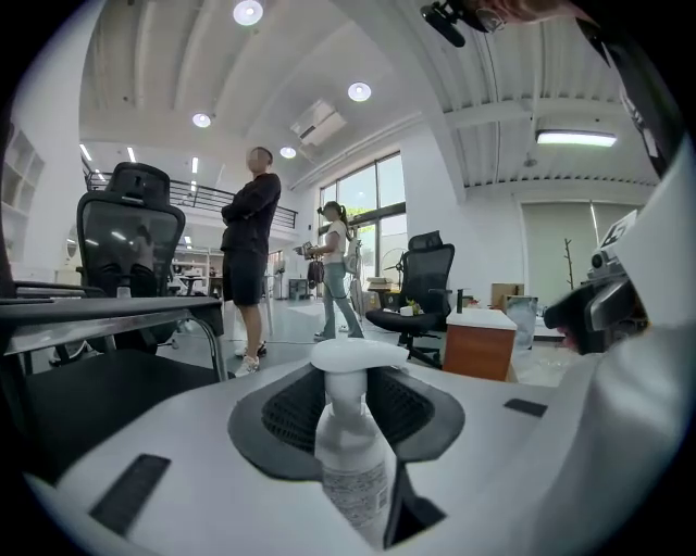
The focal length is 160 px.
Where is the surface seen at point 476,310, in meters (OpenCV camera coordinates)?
(1.104, 0.259, 1.138)

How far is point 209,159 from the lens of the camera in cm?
361.8

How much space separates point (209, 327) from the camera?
0.239 metres

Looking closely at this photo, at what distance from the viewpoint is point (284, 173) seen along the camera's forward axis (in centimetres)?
581.7

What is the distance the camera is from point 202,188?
363.2cm

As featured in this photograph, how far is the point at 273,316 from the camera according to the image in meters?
2.925

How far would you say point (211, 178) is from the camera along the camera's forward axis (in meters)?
3.908

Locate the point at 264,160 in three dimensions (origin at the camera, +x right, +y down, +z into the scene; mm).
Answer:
(-634, -954, 1070)

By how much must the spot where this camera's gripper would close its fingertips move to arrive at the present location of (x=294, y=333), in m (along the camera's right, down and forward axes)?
(-0.648, 0.653, 1.890)

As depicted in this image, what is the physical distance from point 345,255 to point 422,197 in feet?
9.290

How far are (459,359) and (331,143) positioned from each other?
6.225m

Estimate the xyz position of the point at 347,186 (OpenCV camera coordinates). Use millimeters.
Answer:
(114, -3171, 5158)

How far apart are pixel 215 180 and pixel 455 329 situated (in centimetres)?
671.7

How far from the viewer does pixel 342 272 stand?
1638 mm

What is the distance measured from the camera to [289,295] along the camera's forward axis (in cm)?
604.5

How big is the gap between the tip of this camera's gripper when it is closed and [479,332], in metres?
1.036

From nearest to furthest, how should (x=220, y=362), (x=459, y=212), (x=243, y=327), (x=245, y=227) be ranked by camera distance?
(x=220, y=362) → (x=245, y=227) → (x=243, y=327) → (x=459, y=212)

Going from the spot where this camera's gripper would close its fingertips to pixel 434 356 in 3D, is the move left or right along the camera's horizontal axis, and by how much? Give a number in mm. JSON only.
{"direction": "right", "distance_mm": 769}

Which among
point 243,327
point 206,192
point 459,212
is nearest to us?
point 243,327

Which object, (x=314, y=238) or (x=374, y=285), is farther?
(x=314, y=238)

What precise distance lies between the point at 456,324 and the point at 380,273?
138.33 inches

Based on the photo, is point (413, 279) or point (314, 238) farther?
point (314, 238)

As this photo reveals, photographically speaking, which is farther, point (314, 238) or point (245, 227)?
point (314, 238)

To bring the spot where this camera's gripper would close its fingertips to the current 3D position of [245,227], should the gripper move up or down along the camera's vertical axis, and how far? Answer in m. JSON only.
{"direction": "up", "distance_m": 0.387}

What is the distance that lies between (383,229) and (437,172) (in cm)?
195.3

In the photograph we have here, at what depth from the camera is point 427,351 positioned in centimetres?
127.4

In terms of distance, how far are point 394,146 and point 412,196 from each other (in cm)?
173.9
